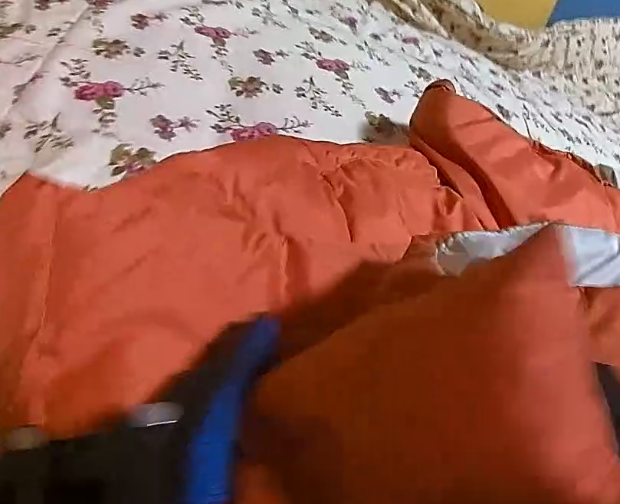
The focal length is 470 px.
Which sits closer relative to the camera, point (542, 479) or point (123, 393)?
point (542, 479)

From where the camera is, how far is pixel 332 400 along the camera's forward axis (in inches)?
3.71

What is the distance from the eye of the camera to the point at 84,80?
251 mm

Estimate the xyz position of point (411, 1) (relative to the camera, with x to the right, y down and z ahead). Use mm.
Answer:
(195, -518, 873)

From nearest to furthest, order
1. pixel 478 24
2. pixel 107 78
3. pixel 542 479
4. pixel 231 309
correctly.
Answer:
1. pixel 542 479
2. pixel 231 309
3. pixel 107 78
4. pixel 478 24

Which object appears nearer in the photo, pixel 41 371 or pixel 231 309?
pixel 41 371

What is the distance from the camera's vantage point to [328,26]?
0.421 m

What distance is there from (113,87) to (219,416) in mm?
232

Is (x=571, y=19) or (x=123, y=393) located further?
(x=571, y=19)

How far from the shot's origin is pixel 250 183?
192 mm

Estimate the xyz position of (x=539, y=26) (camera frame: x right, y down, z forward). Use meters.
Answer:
(0.536, -0.541, 0.950)

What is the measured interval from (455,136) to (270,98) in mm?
132

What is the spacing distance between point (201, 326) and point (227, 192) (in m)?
0.070

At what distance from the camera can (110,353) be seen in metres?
0.114

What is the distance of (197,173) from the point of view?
18.2 cm

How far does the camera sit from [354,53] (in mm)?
394

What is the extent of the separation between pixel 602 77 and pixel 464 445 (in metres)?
1.287

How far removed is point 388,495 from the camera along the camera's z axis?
75mm

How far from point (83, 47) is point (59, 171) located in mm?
115

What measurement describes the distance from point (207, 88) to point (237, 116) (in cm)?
3.1

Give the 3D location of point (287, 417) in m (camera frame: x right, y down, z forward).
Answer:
(-0.006, 0.036, 0.099)

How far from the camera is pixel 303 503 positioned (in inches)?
3.32

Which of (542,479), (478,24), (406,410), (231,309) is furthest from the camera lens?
(478,24)
